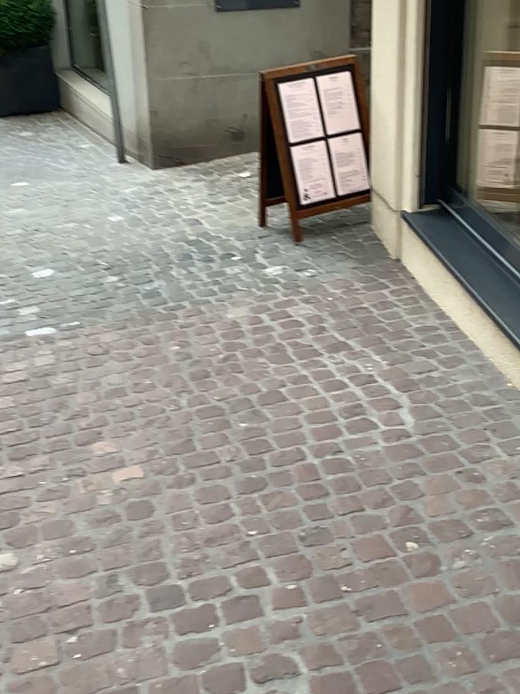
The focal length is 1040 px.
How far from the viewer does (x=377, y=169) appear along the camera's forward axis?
4.80 metres

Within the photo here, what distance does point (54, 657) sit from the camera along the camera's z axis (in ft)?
7.83

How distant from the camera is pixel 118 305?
461cm

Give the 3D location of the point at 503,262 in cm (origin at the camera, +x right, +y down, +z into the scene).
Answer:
(90, -32, 384)

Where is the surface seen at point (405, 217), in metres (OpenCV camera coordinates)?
(0.66, -0.58, 4.67)

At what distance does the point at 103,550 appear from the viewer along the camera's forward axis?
9.15 feet

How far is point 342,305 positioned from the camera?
14.4 feet

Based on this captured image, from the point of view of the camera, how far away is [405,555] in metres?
2.66

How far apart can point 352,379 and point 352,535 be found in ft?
3.25

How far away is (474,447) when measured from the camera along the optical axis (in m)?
3.13

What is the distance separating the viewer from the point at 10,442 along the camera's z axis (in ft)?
11.3

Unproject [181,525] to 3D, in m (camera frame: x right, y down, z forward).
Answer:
(-0.21, 0.49, 2.87)

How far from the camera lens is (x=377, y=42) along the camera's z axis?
4.54 metres
